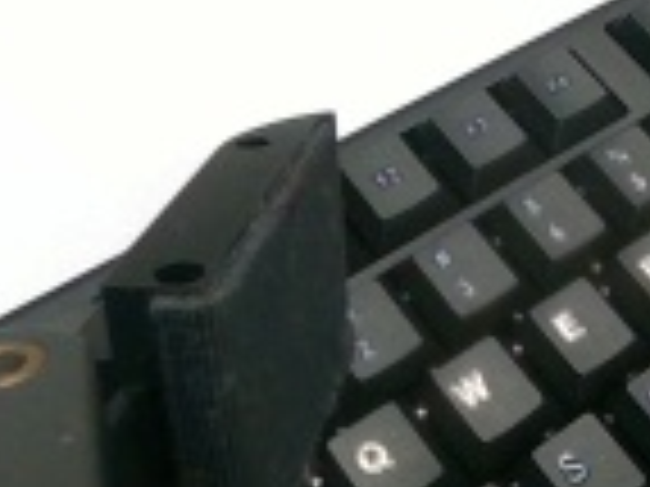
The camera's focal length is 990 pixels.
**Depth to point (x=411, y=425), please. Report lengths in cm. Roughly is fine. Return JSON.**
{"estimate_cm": 15}

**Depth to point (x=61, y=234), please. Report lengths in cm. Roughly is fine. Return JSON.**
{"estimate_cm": 19}

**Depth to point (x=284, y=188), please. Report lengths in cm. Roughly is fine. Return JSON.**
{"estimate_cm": 10}

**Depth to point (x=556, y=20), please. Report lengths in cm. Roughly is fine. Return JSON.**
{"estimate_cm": 21}

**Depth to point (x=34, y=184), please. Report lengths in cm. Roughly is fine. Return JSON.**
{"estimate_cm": 20}

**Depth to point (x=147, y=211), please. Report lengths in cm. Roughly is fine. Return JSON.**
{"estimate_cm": 19}

